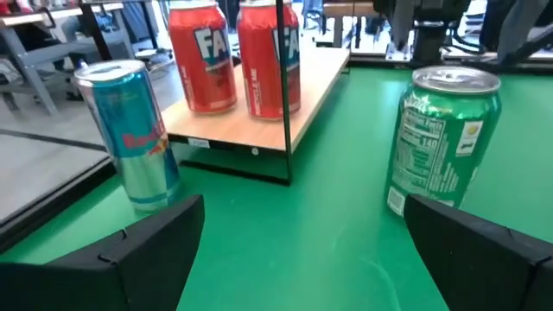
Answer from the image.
Depth-wise, of pixel [355, 256] and pixel [227, 166], the nearer is pixel [355, 256].
Between pixel [483, 269] and pixel [256, 228], the nearer to the camera turns out to be pixel [483, 269].
Out of pixel [203, 67] and pixel [62, 107], the one further from the camera is pixel [62, 107].
The range from the camera to pixel [228, 206] is 29 cm.
